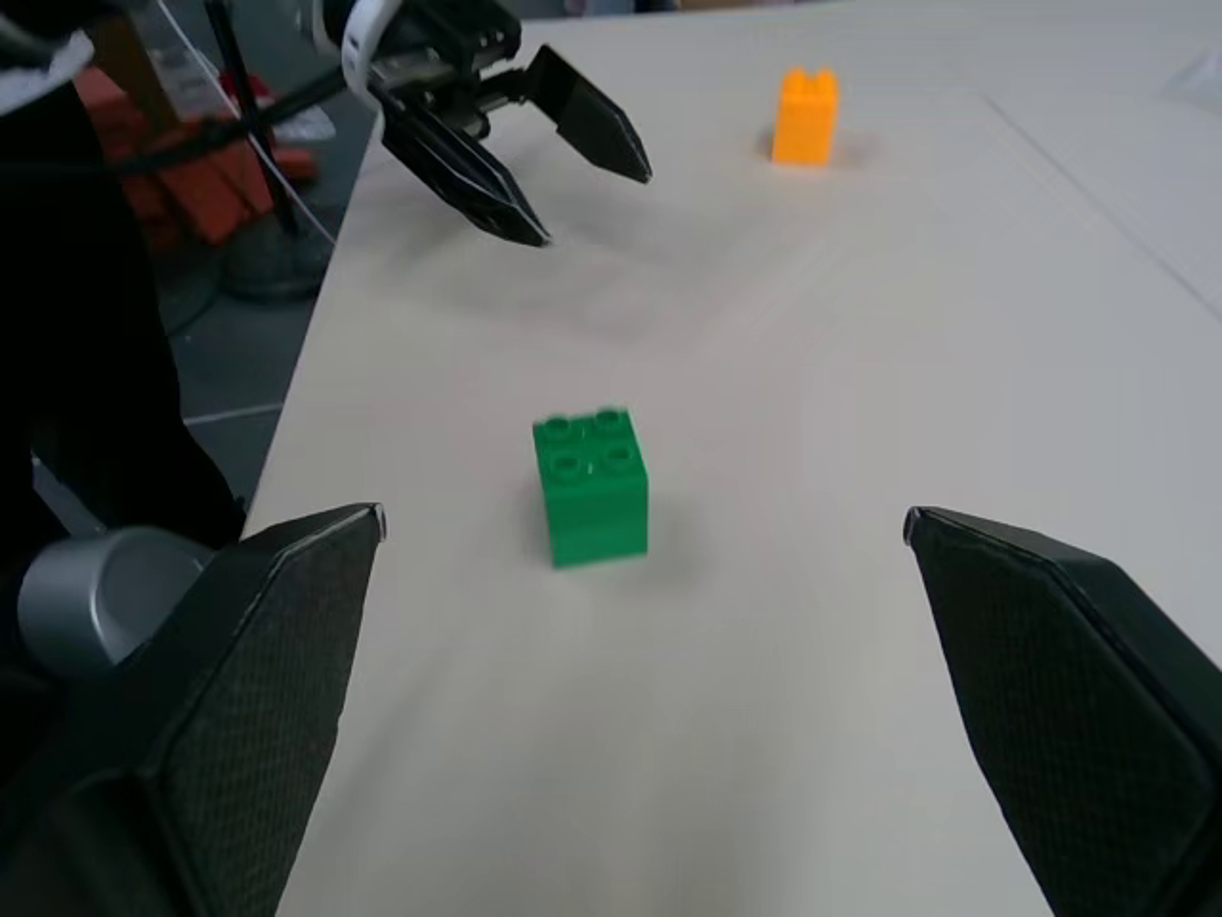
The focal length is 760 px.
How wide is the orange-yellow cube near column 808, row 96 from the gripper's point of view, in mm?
33 mm
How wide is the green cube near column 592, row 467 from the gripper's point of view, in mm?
30 mm
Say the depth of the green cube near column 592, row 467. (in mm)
219 mm
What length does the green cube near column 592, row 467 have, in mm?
44 mm
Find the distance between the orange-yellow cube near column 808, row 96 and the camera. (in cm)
41.0 cm
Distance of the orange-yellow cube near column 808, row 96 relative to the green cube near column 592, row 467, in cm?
30.0 cm
